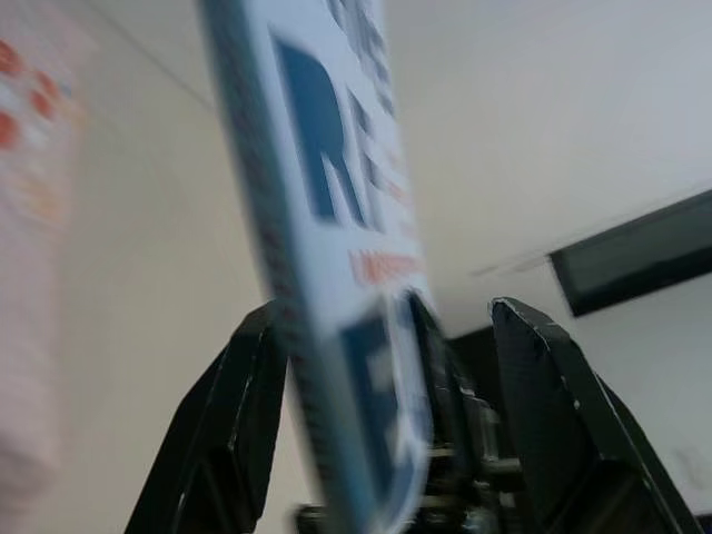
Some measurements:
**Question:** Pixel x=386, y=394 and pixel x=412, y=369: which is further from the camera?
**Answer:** pixel x=412, y=369

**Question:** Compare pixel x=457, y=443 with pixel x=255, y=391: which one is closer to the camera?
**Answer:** pixel x=255, y=391

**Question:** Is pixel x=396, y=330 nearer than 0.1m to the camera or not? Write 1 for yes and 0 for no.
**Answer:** 0

